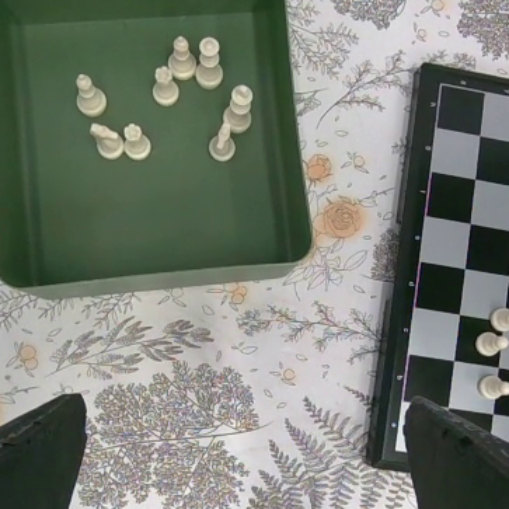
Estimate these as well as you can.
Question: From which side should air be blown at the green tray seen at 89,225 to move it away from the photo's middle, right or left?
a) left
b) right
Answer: b) right

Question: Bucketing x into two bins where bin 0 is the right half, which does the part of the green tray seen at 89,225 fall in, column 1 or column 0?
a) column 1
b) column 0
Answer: a) column 1

